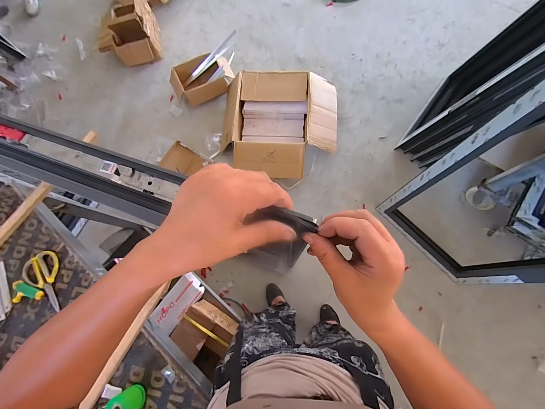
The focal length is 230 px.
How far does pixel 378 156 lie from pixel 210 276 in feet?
4.330

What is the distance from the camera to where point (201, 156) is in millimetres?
1610

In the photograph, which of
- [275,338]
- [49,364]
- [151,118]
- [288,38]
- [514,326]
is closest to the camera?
[49,364]

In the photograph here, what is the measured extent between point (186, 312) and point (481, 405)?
1.108 meters

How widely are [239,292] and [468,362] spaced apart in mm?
1278

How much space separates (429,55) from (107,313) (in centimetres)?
246.4

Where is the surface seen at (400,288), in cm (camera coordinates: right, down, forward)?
(72.8, 48.0, 133.0)

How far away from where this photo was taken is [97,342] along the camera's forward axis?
8.35 inches

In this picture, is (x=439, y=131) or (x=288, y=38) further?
(x=288, y=38)

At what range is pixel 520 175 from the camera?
106.4 centimetres

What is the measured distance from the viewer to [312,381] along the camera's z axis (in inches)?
13.40

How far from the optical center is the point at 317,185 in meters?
1.518

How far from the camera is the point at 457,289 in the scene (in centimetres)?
129.3

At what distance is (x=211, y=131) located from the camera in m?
1.648

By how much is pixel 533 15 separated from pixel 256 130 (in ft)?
5.304

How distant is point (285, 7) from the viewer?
6.826 feet

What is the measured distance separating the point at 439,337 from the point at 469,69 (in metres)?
1.669

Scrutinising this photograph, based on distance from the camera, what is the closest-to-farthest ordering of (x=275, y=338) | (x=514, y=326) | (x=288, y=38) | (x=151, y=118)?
(x=275, y=338) → (x=514, y=326) → (x=151, y=118) → (x=288, y=38)

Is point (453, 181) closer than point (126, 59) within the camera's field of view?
Yes

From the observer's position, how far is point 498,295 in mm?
1238

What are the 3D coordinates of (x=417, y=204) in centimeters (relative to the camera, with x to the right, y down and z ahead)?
(83.4, 0.2, 135.1)

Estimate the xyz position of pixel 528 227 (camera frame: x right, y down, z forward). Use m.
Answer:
(1.082, 0.096, 0.988)

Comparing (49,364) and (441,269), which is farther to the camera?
(441,269)
